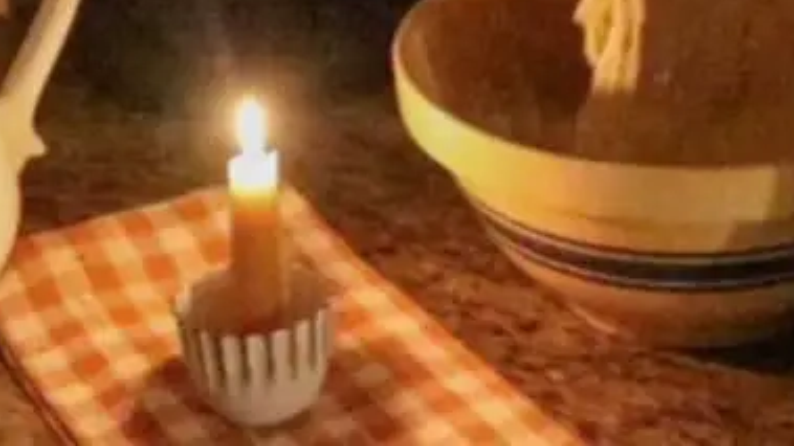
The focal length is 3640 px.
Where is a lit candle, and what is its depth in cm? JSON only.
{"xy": [254, 227], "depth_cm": 159.9}
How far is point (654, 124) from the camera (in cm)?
170.3
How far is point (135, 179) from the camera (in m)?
1.840
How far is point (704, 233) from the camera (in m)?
1.598
